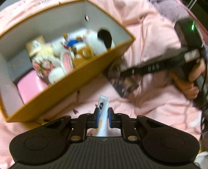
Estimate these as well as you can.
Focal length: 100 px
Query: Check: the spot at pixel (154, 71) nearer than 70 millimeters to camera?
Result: No
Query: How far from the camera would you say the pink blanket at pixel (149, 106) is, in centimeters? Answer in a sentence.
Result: In camera coordinates, the pink blanket at pixel (149, 106) has a depth of 21.7 centimeters.
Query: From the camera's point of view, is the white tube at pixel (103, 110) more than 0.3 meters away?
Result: No
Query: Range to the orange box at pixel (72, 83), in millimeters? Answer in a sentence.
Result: The orange box at pixel (72, 83) sits 178 millimeters from the camera.
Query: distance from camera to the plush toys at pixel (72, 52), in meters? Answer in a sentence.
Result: Looking through the camera, the plush toys at pixel (72, 52) is about 0.204 meters away.
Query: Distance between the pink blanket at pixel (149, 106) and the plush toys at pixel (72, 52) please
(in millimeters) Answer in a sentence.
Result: Going straight from the pink blanket at pixel (149, 106) to the plush toys at pixel (72, 52) covers 224 millimeters.
